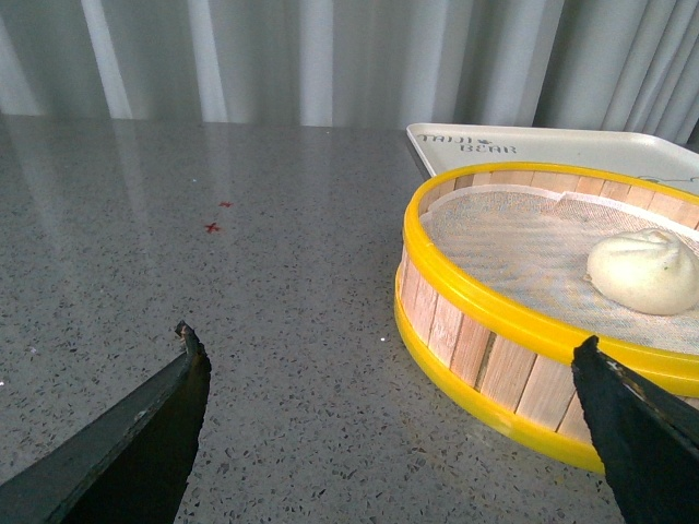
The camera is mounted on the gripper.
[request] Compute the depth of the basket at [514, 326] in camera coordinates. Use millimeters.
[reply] Approx. 177 millimeters
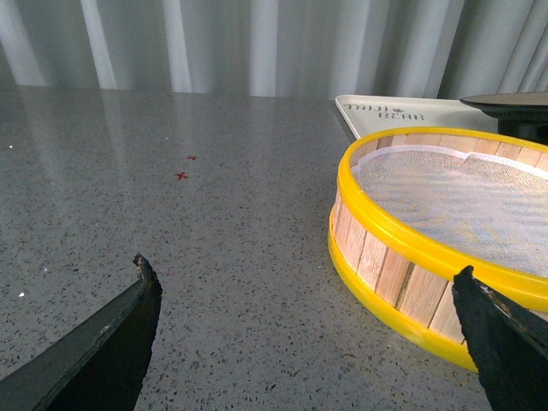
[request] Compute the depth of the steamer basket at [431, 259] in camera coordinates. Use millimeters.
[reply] Approx. 176 millimeters
